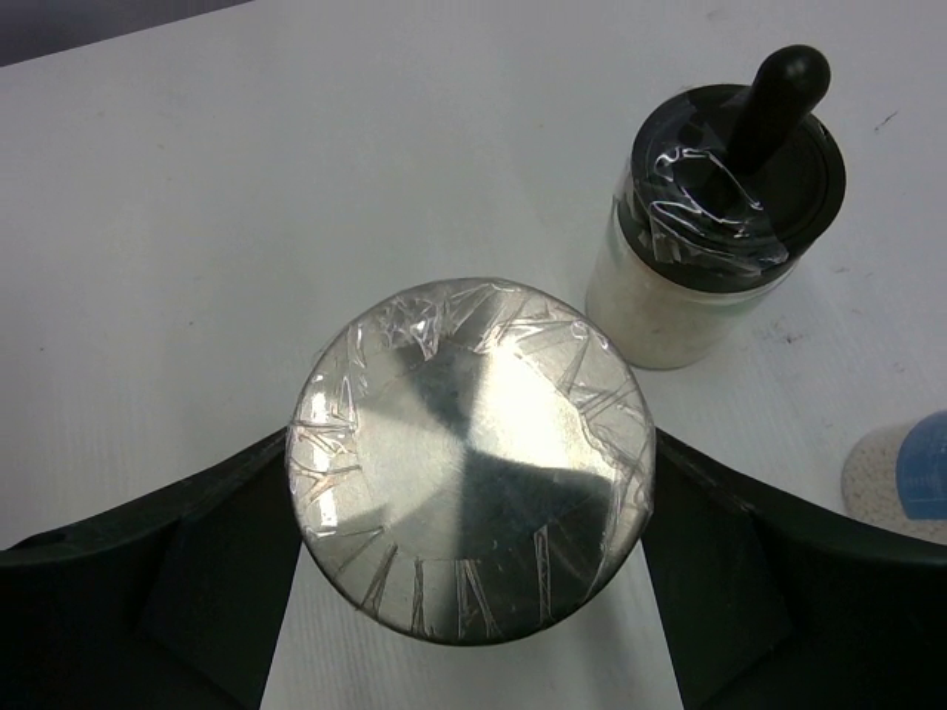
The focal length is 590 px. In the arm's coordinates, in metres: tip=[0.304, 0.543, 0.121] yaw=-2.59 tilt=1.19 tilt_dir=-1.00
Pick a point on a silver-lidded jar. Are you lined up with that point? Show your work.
Silver-lidded jar: at (471, 459)
Going straight down, the gripper lands at: (468, 434)
Error right in the picture ≈ 0.002 m
Error up in the picture ≈ -0.013 m
Picture right, in the arm's axes = (cos(yaw), sin(yaw)) = (cos(-2.59), sin(-2.59)) = (-0.852, -0.524)
Picture up, in the arm's axes = (-sin(yaw), cos(yaw)) = (0.524, -0.852)
Move = error right × picture right + error up × picture up = 0.002 × (-0.852, -0.524) + (-0.013) × (0.524, -0.852) = (-0.009, 0.010) m
New position = tip + move = (0.304, 0.543) + (-0.009, 0.010) = (0.295, 0.553) m
Length of the move = √((-0.009)² + 0.010²) = 0.013 m
Lined up (within 0.02 m)? 0.013 < 0.02, so yes
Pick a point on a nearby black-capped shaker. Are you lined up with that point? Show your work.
Nearby black-capped shaker: at (722, 221)
Going straight down, the gripper lands at: (468, 434)
Error right in the picture ≈ 0.071 m
Error up in the picture ≈ 0.058 m
Picture right, in the arm's axes = (cos(yaw), sin(yaw)) = (cos(-2.59), sin(-2.59)) = (-0.852, -0.524)
Picture up, in the arm's axes = (-sin(yaw), cos(yaw)) = (0.524, -0.852)
Move = error right × picture right + error up × picture up = 0.071 × (-0.852, -0.524) + 0.058 × (0.524, -0.852) = (-0.030, -0.087) m
New position = tip + move = (0.304, 0.543) + (-0.030, -0.087) = (0.274, 0.456) m
Length of the move = √((-0.030)² + (-0.087)²) = 0.092 m
Lined up (within 0.02 m)? 0.092 ≥ 0.02, so no
